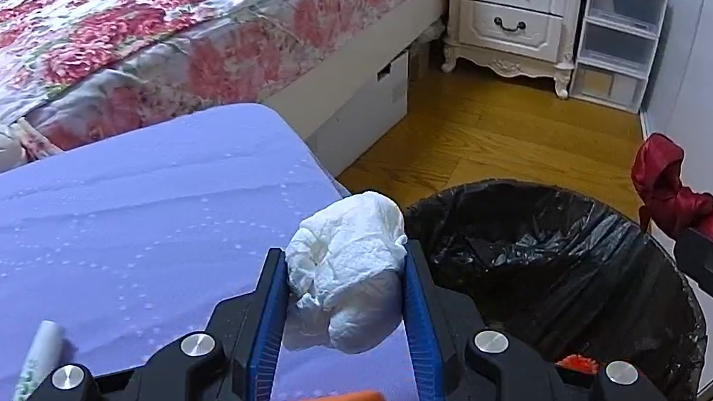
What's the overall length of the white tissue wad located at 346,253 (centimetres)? 4.1 cm
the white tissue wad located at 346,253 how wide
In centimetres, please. 2.8 cm
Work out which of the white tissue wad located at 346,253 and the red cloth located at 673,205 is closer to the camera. the white tissue wad
